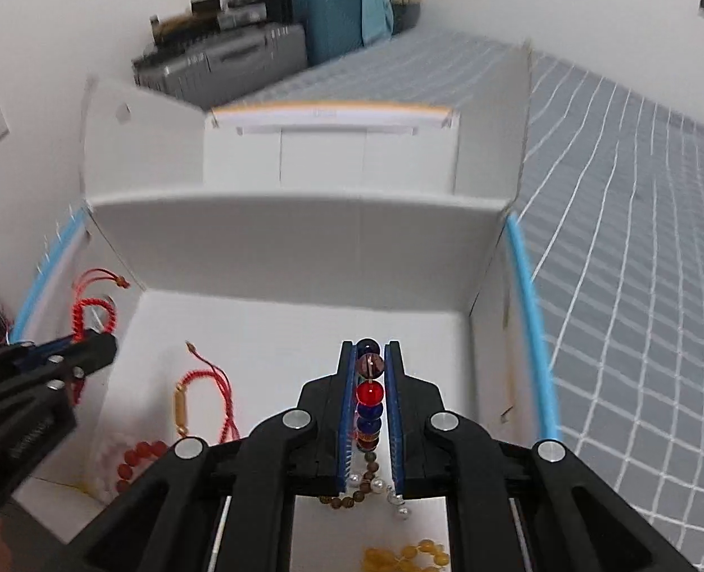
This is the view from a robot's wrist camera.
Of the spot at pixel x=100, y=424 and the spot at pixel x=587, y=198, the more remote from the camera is the spot at pixel x=587, y=198.
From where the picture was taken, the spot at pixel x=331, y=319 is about 12 inches away.
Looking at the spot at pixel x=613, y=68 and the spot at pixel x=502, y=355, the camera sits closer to the spot at pixel x=502, y=355.
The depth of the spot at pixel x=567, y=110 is 25 inches.
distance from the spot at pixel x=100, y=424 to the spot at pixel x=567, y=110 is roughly 40 inches
